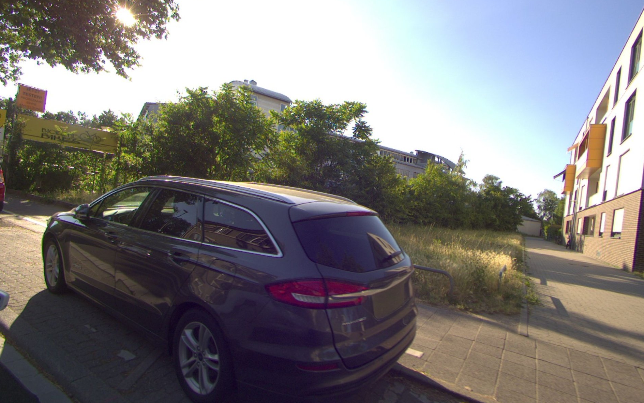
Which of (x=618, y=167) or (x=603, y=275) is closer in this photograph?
(x=603, y=275)

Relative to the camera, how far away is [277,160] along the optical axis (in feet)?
75.6

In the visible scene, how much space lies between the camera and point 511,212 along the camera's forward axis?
56.5 metres

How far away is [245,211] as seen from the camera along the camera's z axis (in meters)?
2.39

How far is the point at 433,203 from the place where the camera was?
1448 inches

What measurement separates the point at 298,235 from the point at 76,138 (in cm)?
1941

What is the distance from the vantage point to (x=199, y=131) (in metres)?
18.4

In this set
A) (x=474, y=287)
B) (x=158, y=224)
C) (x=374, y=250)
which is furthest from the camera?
(x=474, y=287)

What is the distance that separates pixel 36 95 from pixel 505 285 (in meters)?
20.3

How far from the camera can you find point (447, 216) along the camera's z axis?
39555 millimetres

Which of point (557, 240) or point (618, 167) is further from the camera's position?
point (557, 240)

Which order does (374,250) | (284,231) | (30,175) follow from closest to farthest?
(284,231) < (374,250) < (30,175)

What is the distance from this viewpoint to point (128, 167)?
690 inches

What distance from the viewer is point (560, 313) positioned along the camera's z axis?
18.0ft

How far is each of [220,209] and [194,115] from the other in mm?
18216

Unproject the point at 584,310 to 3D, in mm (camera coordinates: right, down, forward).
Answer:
(4639, 1847, 5857)

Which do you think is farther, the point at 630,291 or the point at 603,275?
the point at 603,275

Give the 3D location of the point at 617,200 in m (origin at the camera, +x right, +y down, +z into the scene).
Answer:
(16.11, -0.07, 18.19)

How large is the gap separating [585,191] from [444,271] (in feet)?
104

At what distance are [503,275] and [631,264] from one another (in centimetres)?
1333

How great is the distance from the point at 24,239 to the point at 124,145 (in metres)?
13.2

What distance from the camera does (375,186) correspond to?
1165 inches

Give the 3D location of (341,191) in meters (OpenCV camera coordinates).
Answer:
(1.64, -0.78, 28.97)
